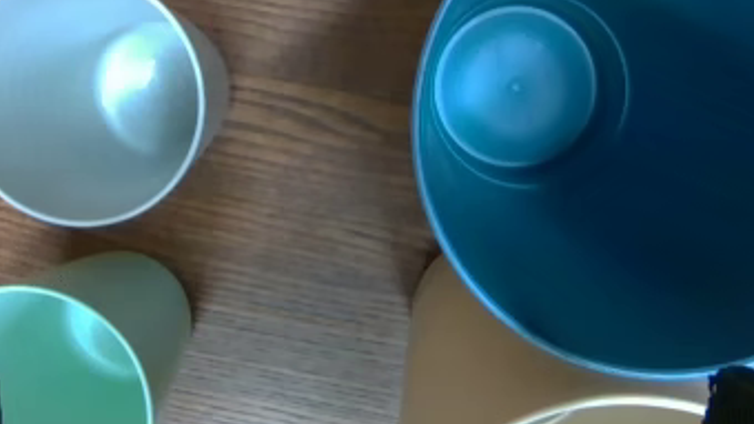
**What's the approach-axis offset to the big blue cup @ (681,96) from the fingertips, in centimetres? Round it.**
13 cm from the fingertips.

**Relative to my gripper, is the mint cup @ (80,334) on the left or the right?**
For the mint cup @ (80,334), it's left.

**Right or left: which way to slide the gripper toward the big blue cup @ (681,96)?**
Looks like right.

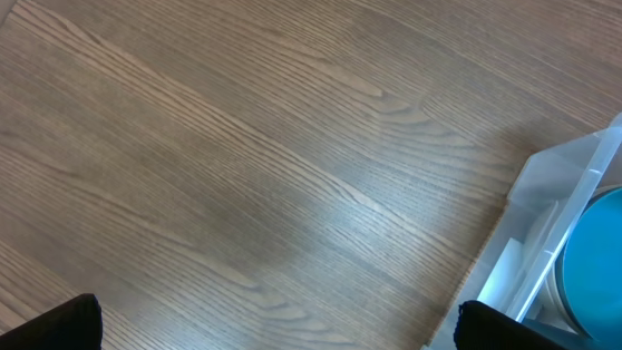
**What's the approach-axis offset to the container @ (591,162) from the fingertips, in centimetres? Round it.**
22 cm from the fingertips.

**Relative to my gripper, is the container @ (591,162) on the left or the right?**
For the container @ (591,162), it's right.

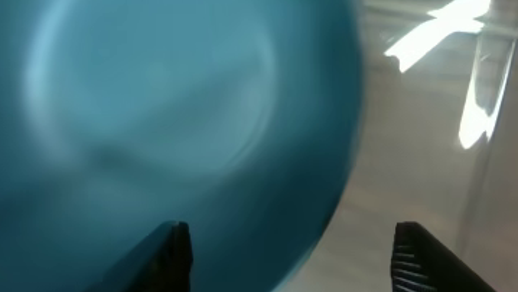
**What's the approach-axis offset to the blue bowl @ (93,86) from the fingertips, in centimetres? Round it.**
11 cm from the fingertips.

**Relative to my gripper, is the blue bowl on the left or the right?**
For the blue bowl, it's left.

